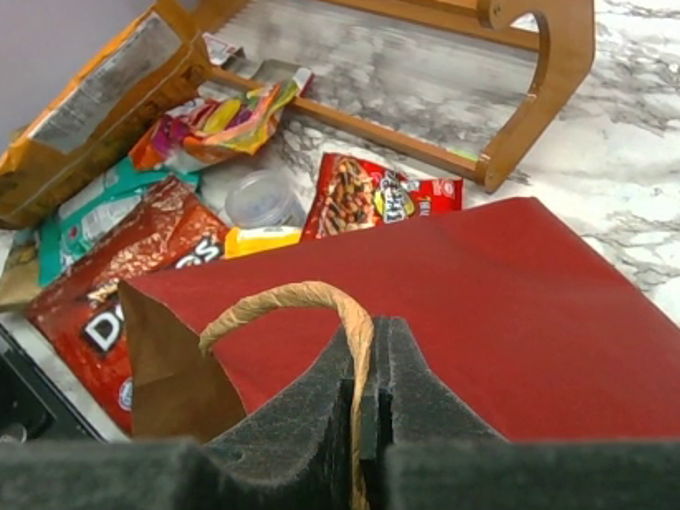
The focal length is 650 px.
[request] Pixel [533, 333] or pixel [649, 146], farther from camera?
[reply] Pixel [649, 146]
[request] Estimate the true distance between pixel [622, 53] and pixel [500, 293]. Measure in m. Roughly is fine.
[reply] 0.41 m
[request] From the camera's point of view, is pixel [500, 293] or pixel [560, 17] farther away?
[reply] Pixel [560, 17]
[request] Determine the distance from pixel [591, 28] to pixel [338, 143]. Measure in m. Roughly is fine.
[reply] 0.26 m
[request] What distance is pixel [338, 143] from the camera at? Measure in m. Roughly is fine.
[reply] 0.65 m
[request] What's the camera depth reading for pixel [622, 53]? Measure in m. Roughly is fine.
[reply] 0.60 m
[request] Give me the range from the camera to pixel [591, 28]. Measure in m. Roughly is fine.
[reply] 0.56 m
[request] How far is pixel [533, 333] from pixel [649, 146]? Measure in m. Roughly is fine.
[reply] 0.32 m
